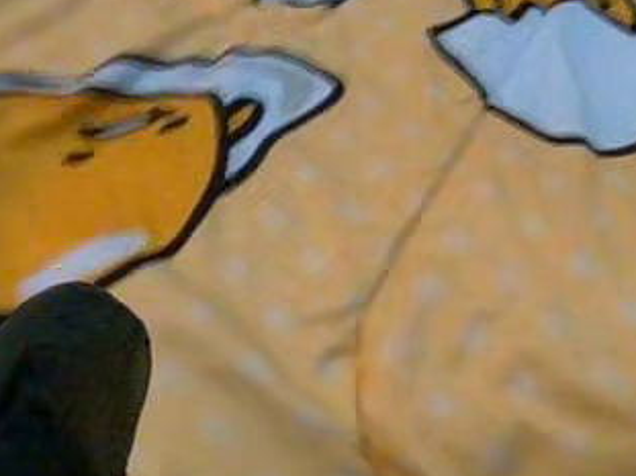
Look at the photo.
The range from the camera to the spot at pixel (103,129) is 361mm.
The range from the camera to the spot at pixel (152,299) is 304mm.
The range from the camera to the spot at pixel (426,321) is 306mm.
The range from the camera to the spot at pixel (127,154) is 352mm.
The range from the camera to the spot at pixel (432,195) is 342mm.
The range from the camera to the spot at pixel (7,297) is 301mm.
